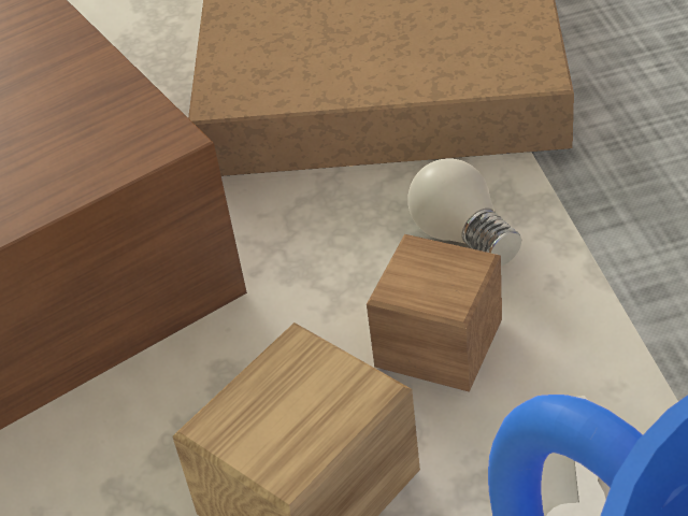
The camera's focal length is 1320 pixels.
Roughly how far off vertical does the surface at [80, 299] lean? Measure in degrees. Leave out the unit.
0

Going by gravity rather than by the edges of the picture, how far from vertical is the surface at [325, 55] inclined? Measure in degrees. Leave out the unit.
90

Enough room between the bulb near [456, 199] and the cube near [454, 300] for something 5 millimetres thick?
yes

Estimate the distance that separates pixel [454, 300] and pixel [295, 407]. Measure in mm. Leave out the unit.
53

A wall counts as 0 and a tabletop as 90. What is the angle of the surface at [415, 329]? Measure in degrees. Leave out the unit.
0

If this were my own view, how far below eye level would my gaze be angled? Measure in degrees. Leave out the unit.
45

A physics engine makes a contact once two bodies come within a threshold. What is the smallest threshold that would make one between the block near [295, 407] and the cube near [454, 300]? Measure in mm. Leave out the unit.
19

